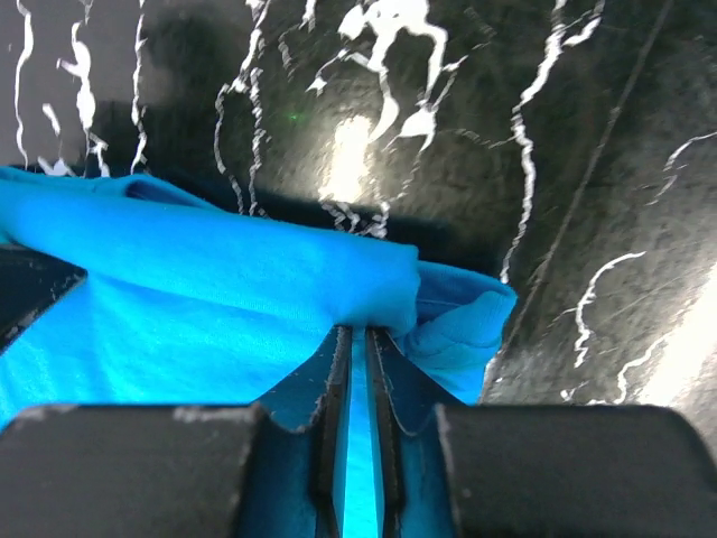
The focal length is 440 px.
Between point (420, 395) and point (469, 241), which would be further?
point (469, 241)

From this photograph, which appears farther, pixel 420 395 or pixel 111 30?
pixel 111 30

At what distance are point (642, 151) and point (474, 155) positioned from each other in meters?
0.043

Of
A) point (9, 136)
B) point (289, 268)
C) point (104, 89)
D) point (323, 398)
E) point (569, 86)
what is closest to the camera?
point (323, 398)

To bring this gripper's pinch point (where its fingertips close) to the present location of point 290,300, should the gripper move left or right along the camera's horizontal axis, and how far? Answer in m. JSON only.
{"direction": "left", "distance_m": 0.021}

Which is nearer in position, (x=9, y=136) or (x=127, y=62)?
(x=127, y=62)

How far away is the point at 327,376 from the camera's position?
9.6 cm

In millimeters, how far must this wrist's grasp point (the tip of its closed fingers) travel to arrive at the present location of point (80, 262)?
100

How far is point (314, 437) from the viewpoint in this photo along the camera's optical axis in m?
0.065

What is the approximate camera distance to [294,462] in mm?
49

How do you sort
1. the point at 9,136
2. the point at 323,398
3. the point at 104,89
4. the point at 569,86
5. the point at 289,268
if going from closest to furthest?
1. the point at 323,398
2. the point at 569,86
3. the point at 289,268
4. the point at 104,89
5. the point at 9,136

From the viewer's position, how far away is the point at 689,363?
0.127 meters

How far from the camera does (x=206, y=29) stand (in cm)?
13.9

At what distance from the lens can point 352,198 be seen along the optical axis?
0.469 ft

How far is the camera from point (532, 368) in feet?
0.469

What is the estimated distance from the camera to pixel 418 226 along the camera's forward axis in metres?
0.139

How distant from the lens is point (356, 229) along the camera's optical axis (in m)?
0.146

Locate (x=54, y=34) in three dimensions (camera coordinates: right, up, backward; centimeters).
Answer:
(-11.2, 8.7, -15.8)

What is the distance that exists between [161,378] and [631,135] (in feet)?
0.578

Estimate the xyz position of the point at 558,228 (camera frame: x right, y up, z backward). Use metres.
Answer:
(0.056, 0.013, -0.126)

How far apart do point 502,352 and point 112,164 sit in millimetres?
161

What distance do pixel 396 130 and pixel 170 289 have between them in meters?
0.090

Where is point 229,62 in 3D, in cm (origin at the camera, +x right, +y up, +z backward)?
(-4.3, 6.8, -14.0)

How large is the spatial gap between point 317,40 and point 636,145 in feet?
0.306

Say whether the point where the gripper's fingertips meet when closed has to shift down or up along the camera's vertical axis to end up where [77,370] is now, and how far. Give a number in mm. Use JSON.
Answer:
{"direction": "down", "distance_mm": 20}

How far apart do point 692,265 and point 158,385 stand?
0.605 feet

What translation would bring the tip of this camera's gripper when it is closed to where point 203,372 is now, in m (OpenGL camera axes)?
(-0.058, -0.018, -0.015)
